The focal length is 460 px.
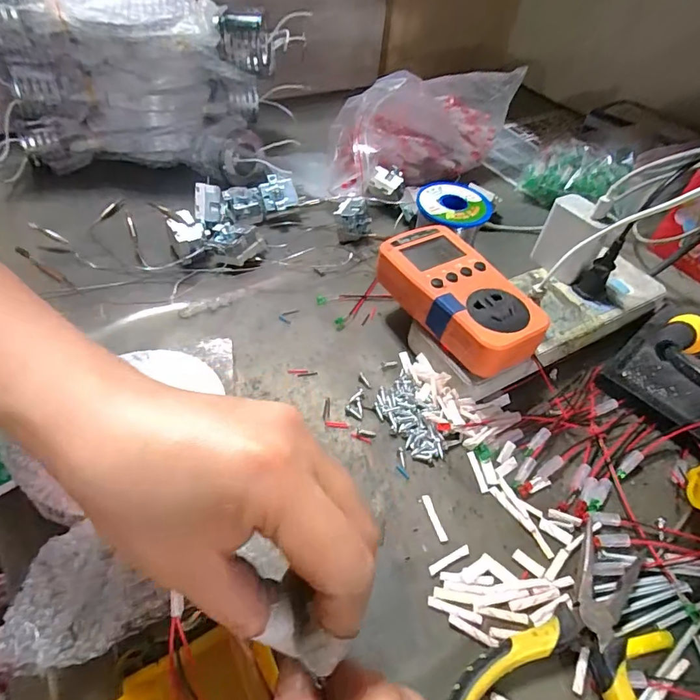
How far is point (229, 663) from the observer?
0.221 meters

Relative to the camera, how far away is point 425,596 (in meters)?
0.249

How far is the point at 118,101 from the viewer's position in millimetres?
447

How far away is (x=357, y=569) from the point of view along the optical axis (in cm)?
13.7

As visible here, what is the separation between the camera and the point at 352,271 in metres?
0.423

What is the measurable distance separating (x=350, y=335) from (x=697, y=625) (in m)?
0.277

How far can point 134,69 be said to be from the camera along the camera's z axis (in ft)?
1.411

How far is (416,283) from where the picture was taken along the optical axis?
0.322m

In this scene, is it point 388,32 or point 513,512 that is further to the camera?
point 388,32

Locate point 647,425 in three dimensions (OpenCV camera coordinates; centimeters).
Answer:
(21.6, 5.5, 33.5)

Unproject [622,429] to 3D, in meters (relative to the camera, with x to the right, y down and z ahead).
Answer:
(0.196, 0.057, 0.331)

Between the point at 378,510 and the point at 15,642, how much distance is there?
18.0cm

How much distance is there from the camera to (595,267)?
366 millimetres

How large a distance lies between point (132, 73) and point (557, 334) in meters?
0.452

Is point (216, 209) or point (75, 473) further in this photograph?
point (216, 209)

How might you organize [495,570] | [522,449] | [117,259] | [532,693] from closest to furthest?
1. [532,693]
2. [495,570]
3. [522,449]
4. [117,259]

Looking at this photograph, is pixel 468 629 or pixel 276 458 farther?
pixel 468 629

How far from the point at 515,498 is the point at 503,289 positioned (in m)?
0.140

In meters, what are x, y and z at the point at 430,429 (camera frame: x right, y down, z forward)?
(0.055, 0.054, 0.314)

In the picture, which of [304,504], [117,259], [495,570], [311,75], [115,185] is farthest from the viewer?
[311,75]

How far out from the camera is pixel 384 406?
326 millimetres

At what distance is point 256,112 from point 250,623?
57.6cm

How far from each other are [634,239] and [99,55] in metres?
0.555
